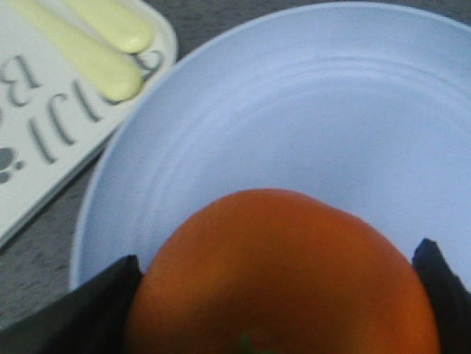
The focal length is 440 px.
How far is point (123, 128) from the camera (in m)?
0.194
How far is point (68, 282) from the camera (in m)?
0.204
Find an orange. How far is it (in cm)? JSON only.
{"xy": [280, 318], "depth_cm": 8.0}
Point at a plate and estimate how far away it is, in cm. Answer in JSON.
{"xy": [390, 112], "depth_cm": 22.0}
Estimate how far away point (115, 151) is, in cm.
19.2
